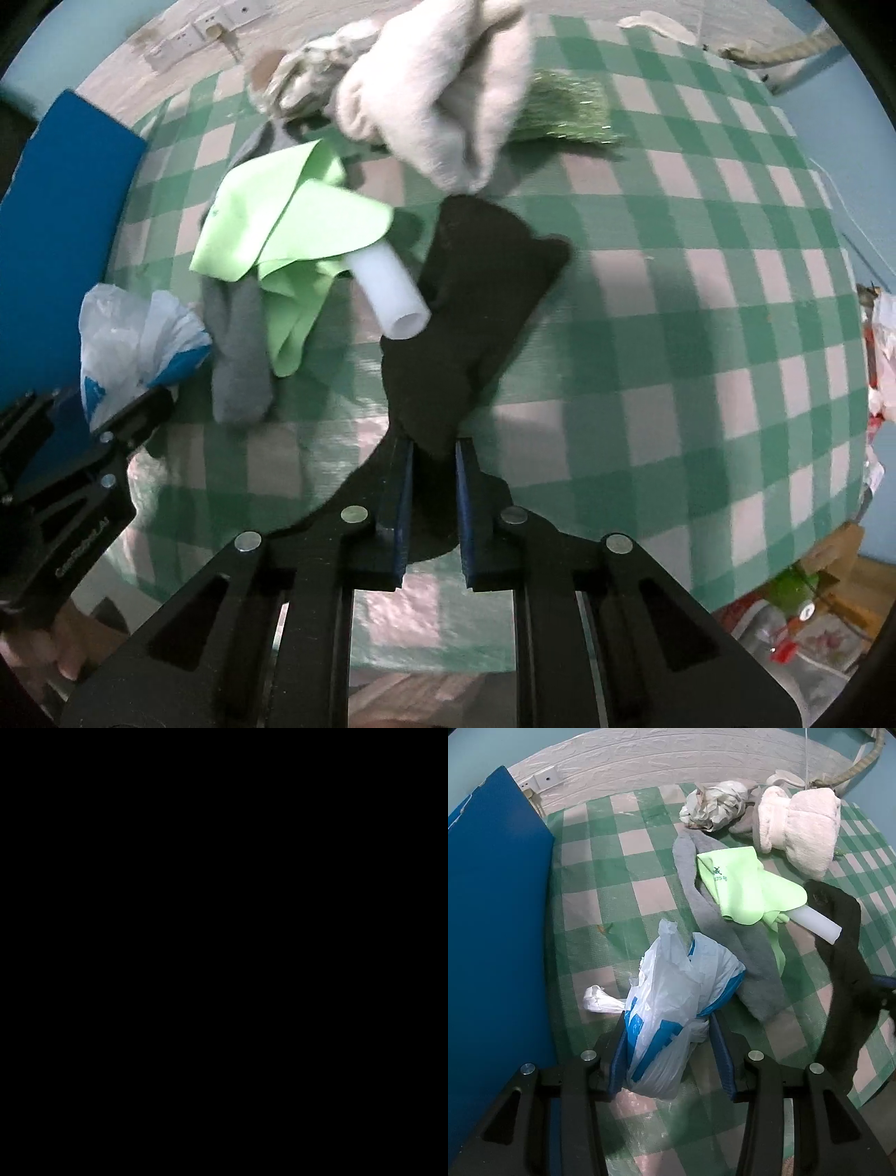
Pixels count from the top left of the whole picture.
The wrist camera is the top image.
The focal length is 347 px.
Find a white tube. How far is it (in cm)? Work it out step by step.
Position in the image: (392, 298)
Edge pixels: (368, 301), (412, 278)
Apparent size = √((412 − 368)² + (301 − 278)²) = 50 px
Physical size ≈ 2.0 cm
Depth = focal length × physical size ÷ apparent size = 347 × 2.0 ÷ 50 = 13.9 cm
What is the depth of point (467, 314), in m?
0.14
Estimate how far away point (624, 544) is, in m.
0.06
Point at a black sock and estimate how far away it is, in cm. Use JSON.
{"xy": [471, 314], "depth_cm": 13.9}
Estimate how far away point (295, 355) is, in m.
0.15
